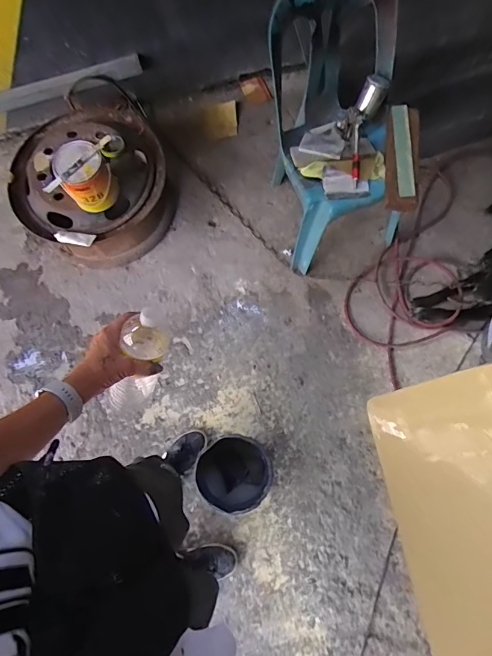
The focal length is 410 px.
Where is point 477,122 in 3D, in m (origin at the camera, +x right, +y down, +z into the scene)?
(0.903, -0.800, 1.595)

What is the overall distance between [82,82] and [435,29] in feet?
3.884

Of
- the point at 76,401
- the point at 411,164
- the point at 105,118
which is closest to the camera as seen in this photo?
the point at 76,401

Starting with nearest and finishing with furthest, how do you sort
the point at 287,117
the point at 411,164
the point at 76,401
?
the point at 76,401, the point at 411,164, the point at 287,117

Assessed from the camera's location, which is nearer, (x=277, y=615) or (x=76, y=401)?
(x=76, y=401)

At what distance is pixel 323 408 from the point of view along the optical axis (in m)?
1.448

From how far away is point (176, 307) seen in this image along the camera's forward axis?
1.559m

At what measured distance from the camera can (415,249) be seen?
159.3 cm

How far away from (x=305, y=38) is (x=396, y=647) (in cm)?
182.7

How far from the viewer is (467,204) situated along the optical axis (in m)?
1.630

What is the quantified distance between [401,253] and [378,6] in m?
0.786

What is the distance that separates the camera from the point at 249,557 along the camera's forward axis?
131.9 centimetres

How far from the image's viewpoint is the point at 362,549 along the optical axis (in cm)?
132.4

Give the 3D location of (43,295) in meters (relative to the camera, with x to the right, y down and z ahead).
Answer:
(-0.759, -0.122, 1.519)

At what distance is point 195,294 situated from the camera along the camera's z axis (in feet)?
5.073

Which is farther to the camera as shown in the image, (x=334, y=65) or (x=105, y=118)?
(x=105, y=118)

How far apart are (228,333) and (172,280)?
325 mm

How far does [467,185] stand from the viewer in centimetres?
164.6

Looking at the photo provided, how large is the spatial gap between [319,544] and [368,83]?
56.74 inches

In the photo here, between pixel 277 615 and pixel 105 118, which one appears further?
pixel 105 118

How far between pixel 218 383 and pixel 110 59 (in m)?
1.197

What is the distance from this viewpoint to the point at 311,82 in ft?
4.245

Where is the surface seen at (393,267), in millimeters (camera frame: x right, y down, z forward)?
(567, -233, 1580)
